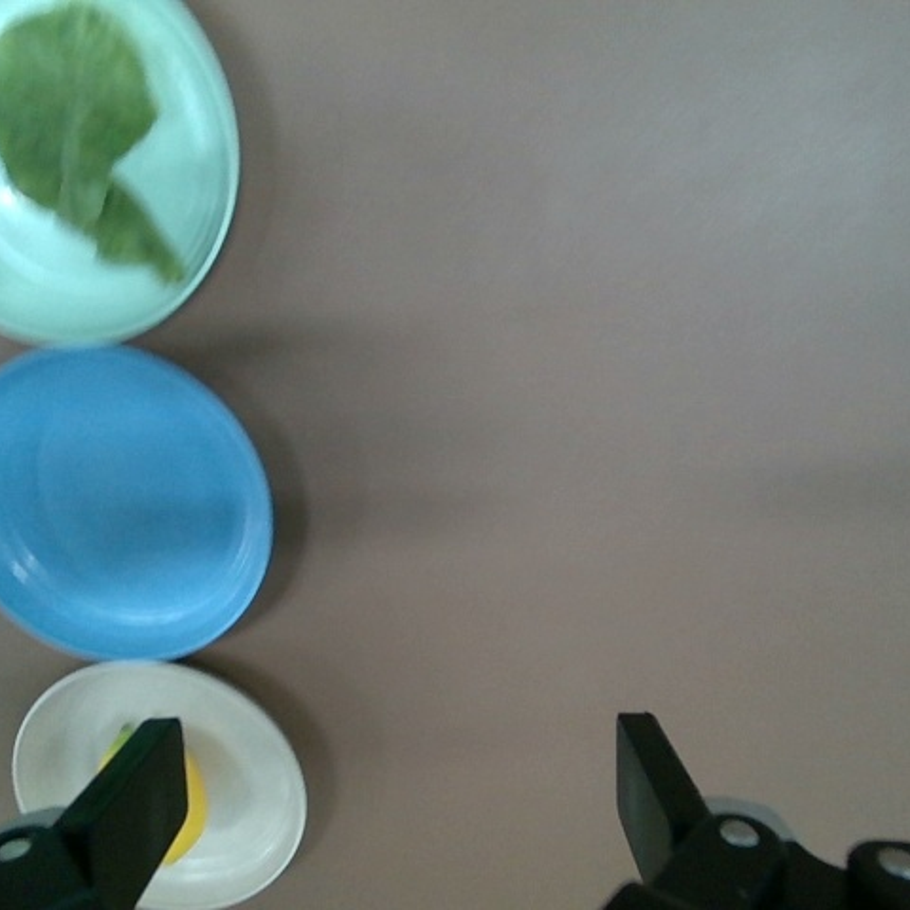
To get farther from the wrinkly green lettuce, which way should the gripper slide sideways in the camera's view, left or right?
Right.
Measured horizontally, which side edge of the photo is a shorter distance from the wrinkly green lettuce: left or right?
Left.
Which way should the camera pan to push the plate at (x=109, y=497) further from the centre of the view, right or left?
Right.
